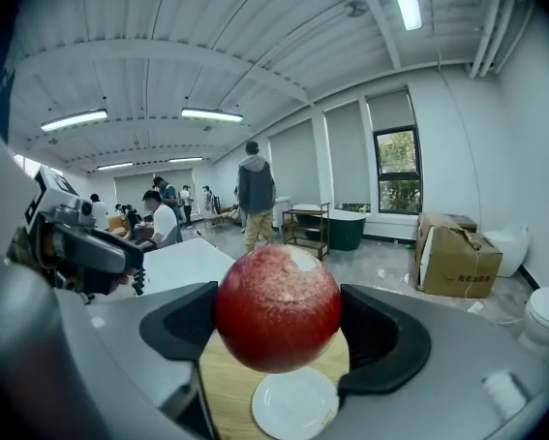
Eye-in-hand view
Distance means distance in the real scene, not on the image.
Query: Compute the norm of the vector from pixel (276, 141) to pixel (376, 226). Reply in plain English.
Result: roughly 3.07 m
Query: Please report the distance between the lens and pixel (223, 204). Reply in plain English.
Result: Looks like 6.00 m.
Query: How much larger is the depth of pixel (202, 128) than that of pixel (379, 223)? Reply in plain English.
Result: Something like 0.65 m.
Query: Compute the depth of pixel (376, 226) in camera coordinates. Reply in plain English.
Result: Approximately 2.21 m.
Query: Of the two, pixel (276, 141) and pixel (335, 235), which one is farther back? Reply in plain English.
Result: I'd go with pixel (276, 141).
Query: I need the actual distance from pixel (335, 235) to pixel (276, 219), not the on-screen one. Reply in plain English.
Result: I'd say 1.71 m.
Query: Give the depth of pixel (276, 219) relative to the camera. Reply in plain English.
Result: 3.55 m from the camera.
